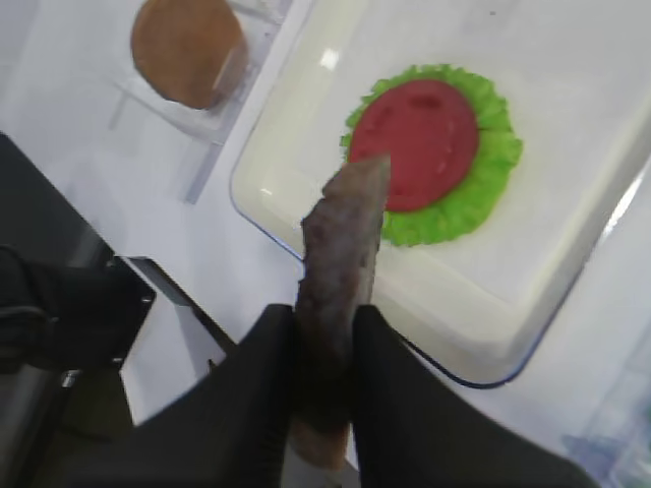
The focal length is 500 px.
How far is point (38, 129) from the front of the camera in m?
0.646

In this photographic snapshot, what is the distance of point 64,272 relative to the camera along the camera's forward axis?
1.504 feet

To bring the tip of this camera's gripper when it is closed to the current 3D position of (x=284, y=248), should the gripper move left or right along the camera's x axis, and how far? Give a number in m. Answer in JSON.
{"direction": "left", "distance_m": 0.031}

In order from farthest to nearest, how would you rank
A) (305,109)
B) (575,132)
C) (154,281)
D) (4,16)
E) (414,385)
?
(4,16)
(154,281)
(305,109)
(575,132)
(414,385)

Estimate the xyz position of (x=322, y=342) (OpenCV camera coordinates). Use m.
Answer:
(-0.001, 0.025, 0.110)

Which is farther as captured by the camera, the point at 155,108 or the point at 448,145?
the point at 155,108

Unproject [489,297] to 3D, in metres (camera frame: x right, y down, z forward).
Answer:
(0.095, 0.040, 0.293)

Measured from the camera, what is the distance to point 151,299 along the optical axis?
0.493 m

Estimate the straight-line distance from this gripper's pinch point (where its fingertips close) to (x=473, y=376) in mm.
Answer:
187

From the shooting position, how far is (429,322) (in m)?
0.311

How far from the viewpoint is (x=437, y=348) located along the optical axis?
1.004 feet

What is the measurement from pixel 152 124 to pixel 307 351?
1.496 feet

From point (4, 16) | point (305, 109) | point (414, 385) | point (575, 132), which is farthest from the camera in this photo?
point (4, 16)

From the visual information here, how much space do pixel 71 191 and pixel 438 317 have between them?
46.5 cm

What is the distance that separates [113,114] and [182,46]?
205 millimetres

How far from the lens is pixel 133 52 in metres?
0.376

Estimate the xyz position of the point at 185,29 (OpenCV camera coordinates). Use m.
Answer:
(-0.110, -0.154, 0.388)

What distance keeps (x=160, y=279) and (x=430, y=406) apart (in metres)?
0.439

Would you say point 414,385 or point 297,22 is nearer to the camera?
point 414,385

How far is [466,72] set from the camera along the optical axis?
0.305 metres

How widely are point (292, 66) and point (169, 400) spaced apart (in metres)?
0.316

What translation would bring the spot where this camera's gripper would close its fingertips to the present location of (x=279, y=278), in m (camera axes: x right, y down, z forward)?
(-0.038, 0.013, 0.265)

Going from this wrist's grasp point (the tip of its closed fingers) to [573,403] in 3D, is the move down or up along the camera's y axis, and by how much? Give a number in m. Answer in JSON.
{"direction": "down", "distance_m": 0.066}

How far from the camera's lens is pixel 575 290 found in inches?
10.70

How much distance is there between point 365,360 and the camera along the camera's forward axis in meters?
0.093

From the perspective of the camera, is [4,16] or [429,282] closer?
[429,282]

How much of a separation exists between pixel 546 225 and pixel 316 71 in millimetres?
211
